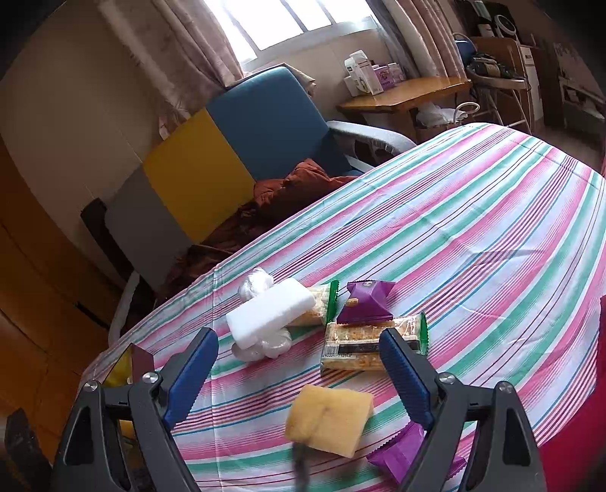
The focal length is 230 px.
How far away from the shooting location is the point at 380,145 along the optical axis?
21.68 inches

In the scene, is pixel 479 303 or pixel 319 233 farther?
pixel 319 233

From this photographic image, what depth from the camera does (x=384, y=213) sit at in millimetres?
332

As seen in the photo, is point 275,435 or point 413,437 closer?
point 413,437

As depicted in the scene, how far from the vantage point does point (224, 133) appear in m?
0.777

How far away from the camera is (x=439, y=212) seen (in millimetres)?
277

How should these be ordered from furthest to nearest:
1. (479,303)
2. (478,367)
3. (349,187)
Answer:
(349,187) > (479,303) > (478,367)

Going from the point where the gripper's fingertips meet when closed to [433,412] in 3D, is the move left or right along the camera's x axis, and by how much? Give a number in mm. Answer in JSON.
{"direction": "right", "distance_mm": 43}

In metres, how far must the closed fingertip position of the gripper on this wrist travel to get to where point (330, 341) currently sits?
0.106

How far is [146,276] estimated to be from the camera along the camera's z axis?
99.9 cm

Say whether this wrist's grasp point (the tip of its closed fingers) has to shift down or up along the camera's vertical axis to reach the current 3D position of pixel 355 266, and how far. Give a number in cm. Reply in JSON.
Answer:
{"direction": "up", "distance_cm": 3.4}

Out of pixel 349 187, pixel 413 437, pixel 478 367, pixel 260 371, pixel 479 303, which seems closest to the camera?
pixel 413 437

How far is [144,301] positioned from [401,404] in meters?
1.283

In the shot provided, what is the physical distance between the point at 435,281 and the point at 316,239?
0.655 feet

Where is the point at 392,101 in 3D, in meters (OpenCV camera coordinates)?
(0.346, -0.592, 0.645)

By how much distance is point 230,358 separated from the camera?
0.943ft

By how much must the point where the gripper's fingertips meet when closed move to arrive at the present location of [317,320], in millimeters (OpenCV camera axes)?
(21, 26, 124)

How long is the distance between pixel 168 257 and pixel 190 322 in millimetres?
722

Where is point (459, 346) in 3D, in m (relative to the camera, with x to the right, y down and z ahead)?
(0.146, 0.075, 0.163)

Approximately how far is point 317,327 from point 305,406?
0.105 m

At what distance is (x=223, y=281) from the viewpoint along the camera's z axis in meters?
0.424

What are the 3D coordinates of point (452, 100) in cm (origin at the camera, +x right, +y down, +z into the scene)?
(69.6, -73.9, 67.5)

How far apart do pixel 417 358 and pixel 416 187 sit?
33.6cm

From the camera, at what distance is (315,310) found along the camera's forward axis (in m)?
0.256

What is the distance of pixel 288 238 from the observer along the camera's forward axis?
16.15 inches

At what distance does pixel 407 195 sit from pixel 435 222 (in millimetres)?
82

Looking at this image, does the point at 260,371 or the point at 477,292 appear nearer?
the point at 477,292
